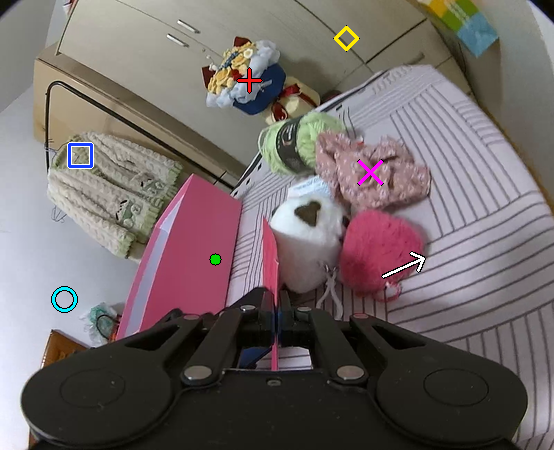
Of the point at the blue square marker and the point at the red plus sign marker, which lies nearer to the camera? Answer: The point at the red plus sign marker.
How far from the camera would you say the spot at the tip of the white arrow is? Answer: 162 millimeters.
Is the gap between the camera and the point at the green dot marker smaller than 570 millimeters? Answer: Yes.
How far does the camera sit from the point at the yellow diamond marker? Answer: 688 millimeters.
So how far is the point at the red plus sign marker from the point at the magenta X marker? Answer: 598 millimeters.
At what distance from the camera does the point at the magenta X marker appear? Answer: 194 millimeters.
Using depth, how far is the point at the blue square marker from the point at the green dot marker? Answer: 1128 millimeters.
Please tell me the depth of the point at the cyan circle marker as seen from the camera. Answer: 1178 millimeters.
